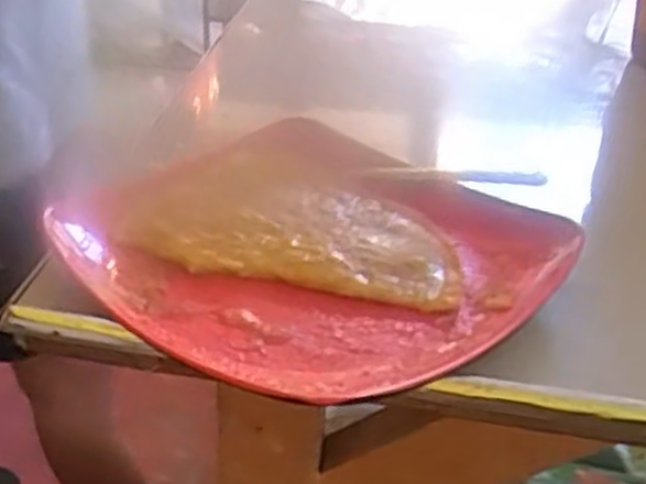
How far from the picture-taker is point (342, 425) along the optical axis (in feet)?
1.75

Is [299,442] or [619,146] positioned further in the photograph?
[619,146]

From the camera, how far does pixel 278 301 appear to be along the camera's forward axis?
1.253 feet

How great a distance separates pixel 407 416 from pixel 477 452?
0.147ft

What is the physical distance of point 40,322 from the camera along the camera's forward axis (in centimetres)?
37.5

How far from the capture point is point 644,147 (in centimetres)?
77.5

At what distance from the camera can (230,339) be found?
1.169 ft

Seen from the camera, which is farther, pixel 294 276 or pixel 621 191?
pixel 621 191

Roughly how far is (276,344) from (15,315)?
0.12 metres

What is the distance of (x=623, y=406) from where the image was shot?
351mm

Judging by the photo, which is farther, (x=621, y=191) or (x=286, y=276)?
(x=621, y=191)

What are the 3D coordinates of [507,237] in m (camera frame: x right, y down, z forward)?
(0.087, -0.002, 0.422)

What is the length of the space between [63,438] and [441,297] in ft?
2.19

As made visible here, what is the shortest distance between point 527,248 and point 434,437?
15.8 cm

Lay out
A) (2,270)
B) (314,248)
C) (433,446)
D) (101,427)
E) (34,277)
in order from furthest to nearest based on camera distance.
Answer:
(101,427), (2,270), (433,446), (314,248), (34,277)

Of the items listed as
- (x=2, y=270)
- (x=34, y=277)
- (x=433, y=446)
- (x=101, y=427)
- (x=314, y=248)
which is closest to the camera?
(x=34, y=277)

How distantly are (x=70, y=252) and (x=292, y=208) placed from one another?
0.12 meters

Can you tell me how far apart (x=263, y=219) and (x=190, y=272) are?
52 millimetres

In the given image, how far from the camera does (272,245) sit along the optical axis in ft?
1.34

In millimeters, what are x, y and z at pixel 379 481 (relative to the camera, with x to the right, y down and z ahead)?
(34, 150, 545)

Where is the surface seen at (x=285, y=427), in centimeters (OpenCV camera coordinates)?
(-2.4, 11.5, 53.6)

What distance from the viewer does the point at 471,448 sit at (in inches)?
20.27

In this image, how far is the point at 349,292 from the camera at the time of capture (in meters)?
0.39
